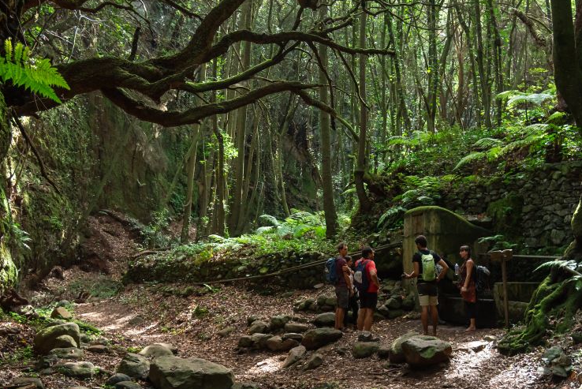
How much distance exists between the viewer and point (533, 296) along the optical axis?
21.5 ft

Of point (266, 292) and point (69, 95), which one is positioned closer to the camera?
point (69, 95)

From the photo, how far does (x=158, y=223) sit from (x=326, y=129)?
10713 millimetres

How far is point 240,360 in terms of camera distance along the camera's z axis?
309 inches

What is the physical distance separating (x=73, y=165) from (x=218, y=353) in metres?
12.3

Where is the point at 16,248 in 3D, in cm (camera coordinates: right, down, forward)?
(-558, 109, 1084)

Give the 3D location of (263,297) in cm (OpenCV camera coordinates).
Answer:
(-56, 217, 1098)

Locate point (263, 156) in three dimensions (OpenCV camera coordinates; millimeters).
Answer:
(-1530, -2159, 29547)

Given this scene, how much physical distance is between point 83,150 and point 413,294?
45.1ft

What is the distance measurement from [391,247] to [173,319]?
466cm

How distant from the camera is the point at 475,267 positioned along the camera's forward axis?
787 cm

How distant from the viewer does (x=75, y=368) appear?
17.1 ft

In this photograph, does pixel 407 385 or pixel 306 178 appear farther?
pixel 306 178

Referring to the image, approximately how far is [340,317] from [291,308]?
202cm

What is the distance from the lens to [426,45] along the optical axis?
27706mm

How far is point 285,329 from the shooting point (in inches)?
335

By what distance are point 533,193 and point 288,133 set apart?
2256 cm

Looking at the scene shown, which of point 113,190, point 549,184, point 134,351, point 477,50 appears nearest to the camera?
point 134,351

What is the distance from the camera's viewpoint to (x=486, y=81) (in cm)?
1478

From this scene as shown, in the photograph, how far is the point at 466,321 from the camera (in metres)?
8.31

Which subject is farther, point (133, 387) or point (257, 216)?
point (257, 216)

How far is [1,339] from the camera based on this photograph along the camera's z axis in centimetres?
568

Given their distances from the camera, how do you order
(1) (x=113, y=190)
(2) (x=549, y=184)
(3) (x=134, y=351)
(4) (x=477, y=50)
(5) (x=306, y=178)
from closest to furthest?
(3) (x=134, y=351) < (2) (x=549, y=184) < (4) (x=477, y=50) < (1) (x=113, y=190) < (5) (x=306, y=178)
